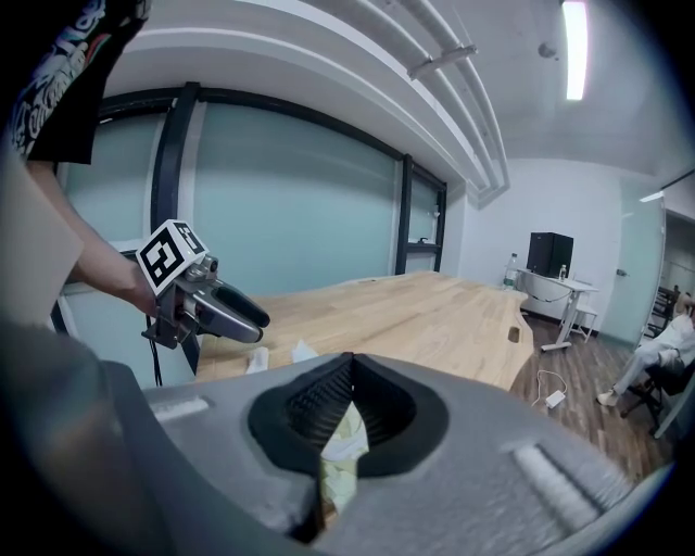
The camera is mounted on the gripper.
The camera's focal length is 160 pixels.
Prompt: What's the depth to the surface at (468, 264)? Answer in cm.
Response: About 263.3 centimetres

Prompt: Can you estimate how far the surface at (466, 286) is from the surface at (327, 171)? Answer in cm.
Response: About 116.5 centimetres

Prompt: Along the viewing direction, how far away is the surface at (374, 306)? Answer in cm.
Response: About 56.2 centimetres

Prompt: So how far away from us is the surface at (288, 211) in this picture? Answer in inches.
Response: About 36.8 inches

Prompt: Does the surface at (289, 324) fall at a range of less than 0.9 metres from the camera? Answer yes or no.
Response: Yes

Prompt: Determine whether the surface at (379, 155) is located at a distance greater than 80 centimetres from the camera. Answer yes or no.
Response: Yes

